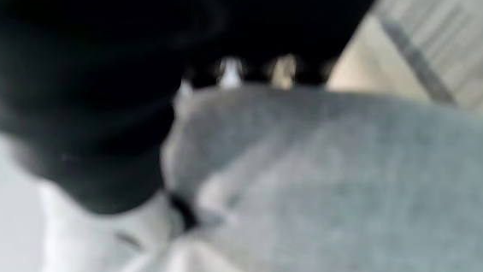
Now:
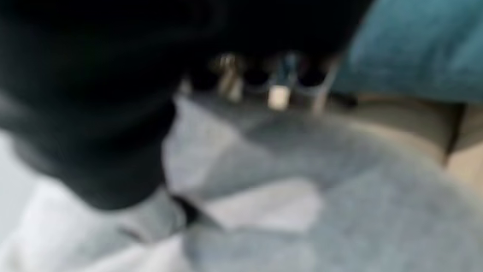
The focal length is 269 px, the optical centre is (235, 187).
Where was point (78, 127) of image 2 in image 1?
on the gripper
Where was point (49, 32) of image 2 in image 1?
on the gripper
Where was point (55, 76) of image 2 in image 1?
on the gripper
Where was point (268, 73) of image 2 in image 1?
on the gripper
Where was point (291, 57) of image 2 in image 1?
on the gripper
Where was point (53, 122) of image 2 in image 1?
on the gripper
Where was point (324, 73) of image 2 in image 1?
on the gripper
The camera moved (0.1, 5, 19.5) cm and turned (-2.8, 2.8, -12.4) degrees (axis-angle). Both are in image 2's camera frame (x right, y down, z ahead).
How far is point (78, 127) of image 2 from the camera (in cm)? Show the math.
In image 1: it moves with the camera, so can't triangulate
Depth by eye ≈ 5.4 cm
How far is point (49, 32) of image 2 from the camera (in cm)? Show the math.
In image 1: it moves with the camera, so can't triangulate
Depth by eye ≈ 4.2 cm
